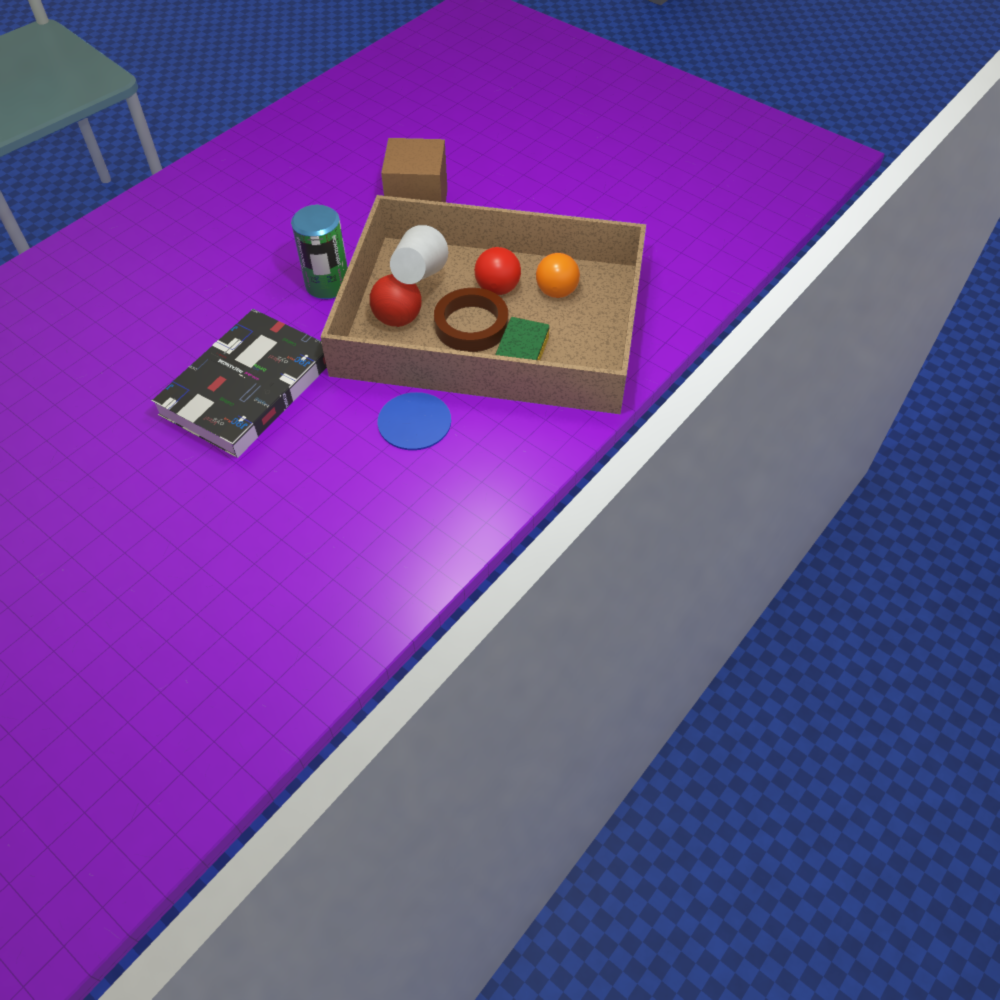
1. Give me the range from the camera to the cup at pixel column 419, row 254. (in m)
1.25
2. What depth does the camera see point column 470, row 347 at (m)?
1.31
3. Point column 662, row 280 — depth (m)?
1.40
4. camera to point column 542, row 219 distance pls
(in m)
1.38
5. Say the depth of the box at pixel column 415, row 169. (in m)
1.41
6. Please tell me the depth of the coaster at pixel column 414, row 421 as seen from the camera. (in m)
1.24
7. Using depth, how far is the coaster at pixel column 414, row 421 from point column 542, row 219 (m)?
0.38
